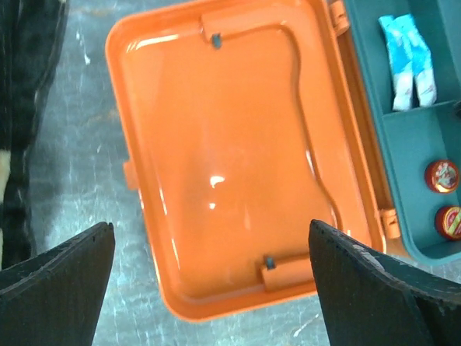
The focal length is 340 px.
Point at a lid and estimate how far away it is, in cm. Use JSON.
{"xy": [246, 166], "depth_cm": 25.3}
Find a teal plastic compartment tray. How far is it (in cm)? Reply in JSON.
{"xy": [425, 136], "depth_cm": 25.9}
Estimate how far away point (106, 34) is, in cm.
32.1
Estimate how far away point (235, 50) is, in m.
0.25
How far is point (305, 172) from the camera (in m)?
0.25
